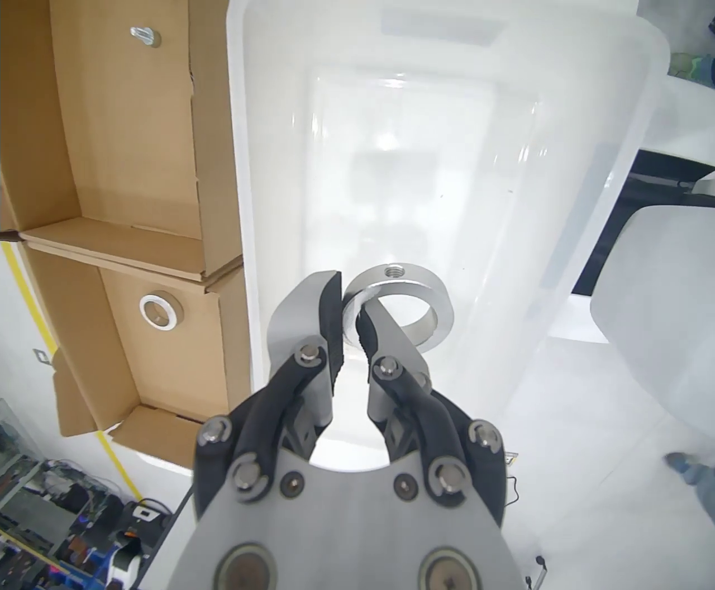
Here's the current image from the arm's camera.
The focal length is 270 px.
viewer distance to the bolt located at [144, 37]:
0.188 metres
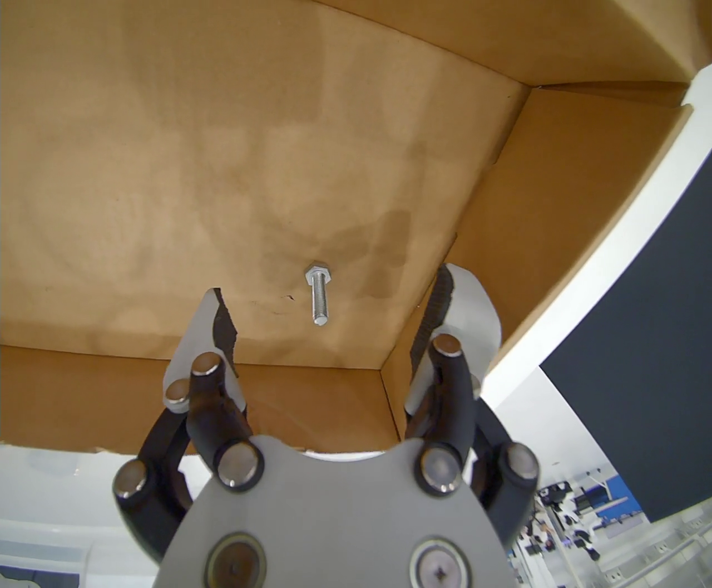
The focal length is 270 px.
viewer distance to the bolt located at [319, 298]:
0.136 metres
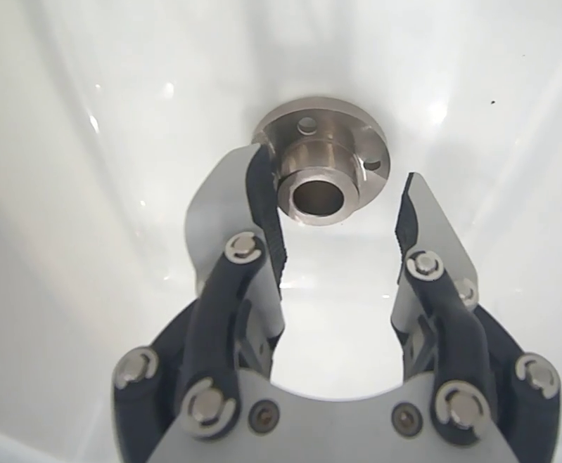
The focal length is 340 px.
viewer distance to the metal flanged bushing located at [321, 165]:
0.118 metres
